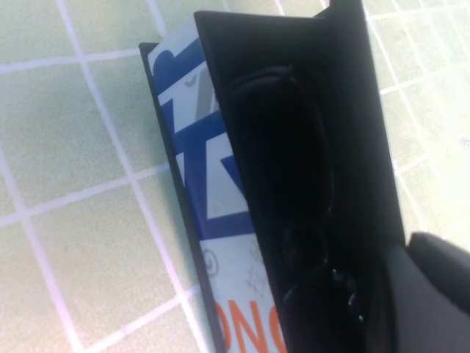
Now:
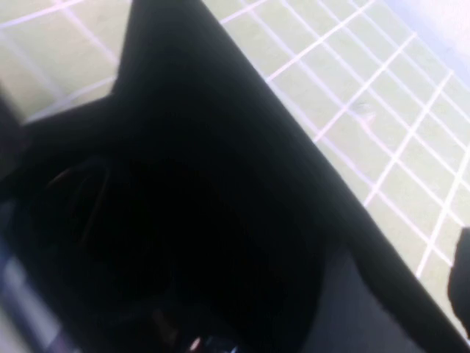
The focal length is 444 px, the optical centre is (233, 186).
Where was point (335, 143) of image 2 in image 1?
[439, 169]
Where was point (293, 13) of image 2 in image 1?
[437, 34]
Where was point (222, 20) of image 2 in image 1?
[379, 17]
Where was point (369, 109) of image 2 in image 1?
out of view
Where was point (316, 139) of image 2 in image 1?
[424, 158]
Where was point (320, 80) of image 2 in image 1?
[442, 106]
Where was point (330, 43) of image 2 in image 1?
[459, 76]
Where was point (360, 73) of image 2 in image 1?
out of view
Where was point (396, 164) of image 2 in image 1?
out of view
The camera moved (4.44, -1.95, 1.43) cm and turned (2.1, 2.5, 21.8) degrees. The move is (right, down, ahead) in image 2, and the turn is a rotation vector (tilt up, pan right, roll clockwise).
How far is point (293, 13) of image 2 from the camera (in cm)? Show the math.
In image 1: (437, 34)
Lens distortion: small
With the camera's turn undone = (437, 34) rotated by (-2.1, -2.5, -21.8) degrees = (346, -5)
Shift in x = 346 − 293 = 53 px
Pixels from centre = 346 − 233 = 113 px
Depth = (focal length × move right − pixels from centre × move ahead) / shift = (444 × 4.44 − 113 × 1.43) / 53 = (1971.36 − 161.59) / 53 = 1809.77 / 53 = 34.1 cm
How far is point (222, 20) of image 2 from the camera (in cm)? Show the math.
In image 1: (379, 17)
Lens distortion: small
With the camera's turn undone = (379, 17) rotated by (-2.1, -2.5, -21.8) degrees = (288, -1)
Shift in x = 288 − 222 = 66 px
Pixels from centre = 288 − 233 = 55 px
Depth = (focal length × move right − pixels from centre × move ahead) / shift = (444 × 4.44 − 55 × 1.43) / 66 = (1971.36 − 78.65) / 66 = 1892.71 / 66 = 28.7 cm
